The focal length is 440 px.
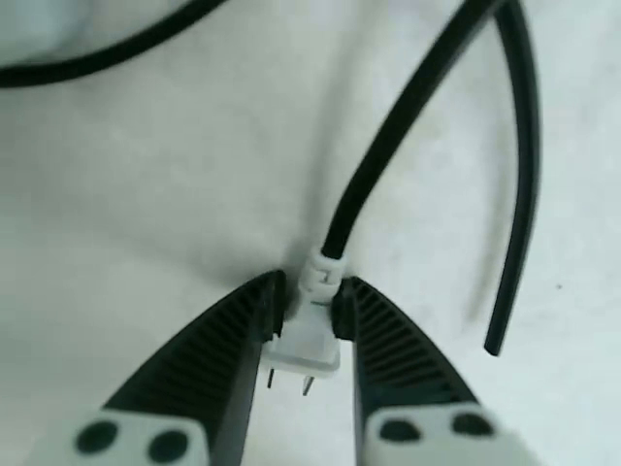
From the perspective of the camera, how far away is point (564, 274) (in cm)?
14.0

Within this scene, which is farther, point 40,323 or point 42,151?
point 40,323

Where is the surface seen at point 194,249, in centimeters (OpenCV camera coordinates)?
(-3.8, 0.5, 13.3)

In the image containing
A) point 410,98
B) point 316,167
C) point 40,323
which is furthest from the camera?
point 40,323

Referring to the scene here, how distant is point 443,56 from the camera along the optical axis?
0.301 feet

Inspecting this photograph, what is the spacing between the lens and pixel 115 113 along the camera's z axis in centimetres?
10.9

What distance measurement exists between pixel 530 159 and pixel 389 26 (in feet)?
0.164

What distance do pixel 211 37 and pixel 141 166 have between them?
0.039 metres

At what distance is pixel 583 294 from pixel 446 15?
3.99 inches

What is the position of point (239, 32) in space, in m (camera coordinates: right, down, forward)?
(-0.018, -0.046, 0.100)

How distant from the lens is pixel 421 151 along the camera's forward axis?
0.116 meters

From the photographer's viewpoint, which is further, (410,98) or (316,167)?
(316,167)

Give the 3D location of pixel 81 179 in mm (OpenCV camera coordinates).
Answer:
(-64, -15, 119)

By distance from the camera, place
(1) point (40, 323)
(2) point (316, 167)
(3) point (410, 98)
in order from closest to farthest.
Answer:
1. (3) point (410, 98)
2. (2) point (316, 167)
3. (1) point (40, 323)

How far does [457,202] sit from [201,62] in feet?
0.253

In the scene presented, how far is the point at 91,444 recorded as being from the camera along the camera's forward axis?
7.2cm

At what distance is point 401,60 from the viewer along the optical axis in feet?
0.341

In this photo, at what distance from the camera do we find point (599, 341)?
6.19 inches

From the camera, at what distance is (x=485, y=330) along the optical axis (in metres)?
0.154

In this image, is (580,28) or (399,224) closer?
(580,28)

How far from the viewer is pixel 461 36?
0.293 feet

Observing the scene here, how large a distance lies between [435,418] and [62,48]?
0.110 m

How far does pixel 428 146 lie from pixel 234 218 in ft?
0.190
